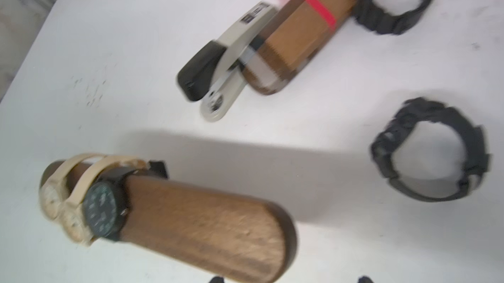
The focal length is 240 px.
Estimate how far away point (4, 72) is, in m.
0.534
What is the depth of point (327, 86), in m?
0.265
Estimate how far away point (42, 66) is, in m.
0.480
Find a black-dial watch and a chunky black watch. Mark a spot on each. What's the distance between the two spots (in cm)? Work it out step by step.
Black-dial watch: pixel (105, 202), depth ≈ 18.3 cm
Chunky black watch: pixel (420, 110), depth ≈ 18.1 cm
Offset in the image plane ≈ 24.9 cm
Depth offset = 18.3 - 18.1 = 0.2 cm
Total distance = √(offset in the image plane² + depth offset²) = √(24.9² + 0.2²) = 24.9 cm
